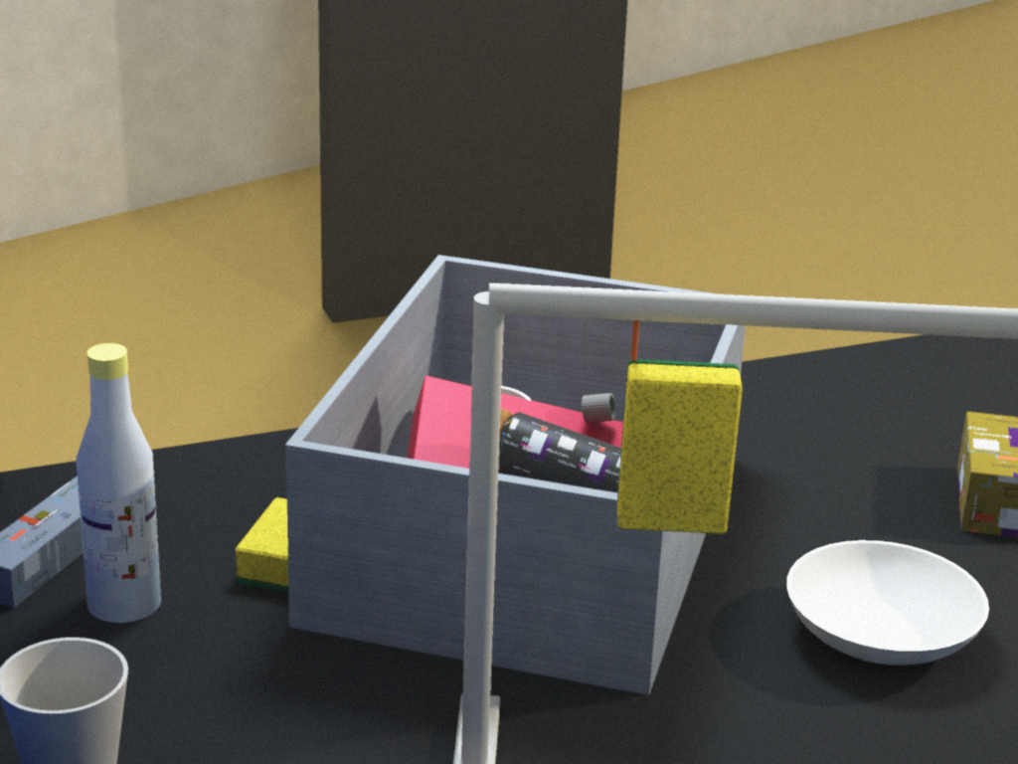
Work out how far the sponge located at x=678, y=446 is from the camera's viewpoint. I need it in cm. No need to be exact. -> 121 cm
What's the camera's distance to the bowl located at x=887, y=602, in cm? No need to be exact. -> 159 cm
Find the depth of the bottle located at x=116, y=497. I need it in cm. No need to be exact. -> 148 cm
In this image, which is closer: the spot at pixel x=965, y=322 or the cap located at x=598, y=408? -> the spot at pixel x=965, y=322
